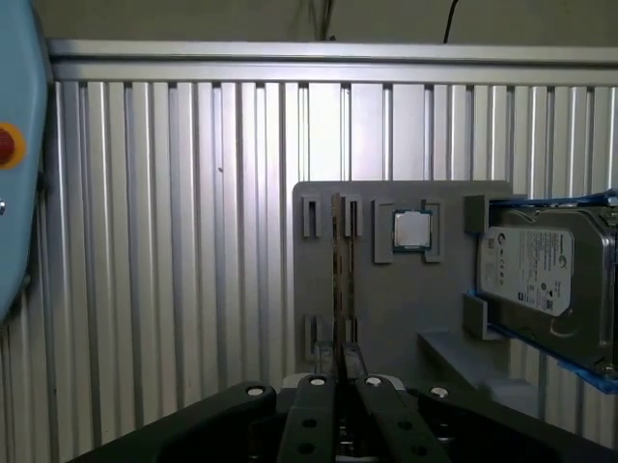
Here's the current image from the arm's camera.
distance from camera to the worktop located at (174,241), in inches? About 14 in from the camera.
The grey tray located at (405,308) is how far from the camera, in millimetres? I'd say 355 mm.
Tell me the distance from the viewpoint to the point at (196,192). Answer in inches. 14 in from the camera.
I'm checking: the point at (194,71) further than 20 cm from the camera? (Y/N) Y.
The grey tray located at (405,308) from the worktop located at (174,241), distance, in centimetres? Somewhere around 22 cm.
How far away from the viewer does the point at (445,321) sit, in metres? Maybe 0.36 m.
